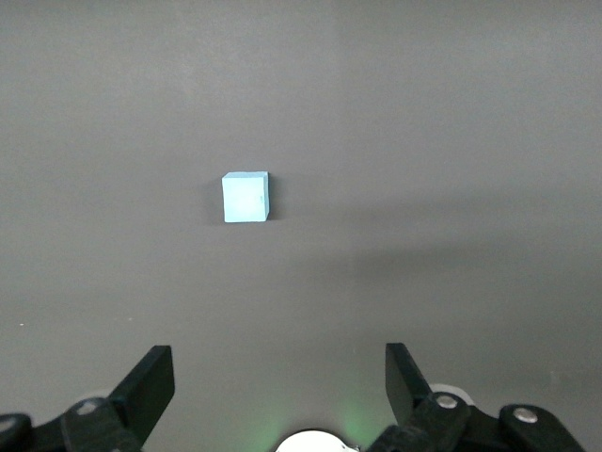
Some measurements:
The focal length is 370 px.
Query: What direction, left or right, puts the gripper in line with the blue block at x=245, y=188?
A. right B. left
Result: B
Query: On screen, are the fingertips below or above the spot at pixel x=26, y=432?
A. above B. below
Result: A
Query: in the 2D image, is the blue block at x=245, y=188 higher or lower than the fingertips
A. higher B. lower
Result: A
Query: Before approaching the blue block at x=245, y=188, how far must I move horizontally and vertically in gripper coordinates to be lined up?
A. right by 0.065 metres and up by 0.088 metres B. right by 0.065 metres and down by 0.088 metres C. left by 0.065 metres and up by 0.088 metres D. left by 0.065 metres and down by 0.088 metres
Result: C
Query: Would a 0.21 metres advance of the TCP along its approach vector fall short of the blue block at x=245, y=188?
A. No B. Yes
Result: B
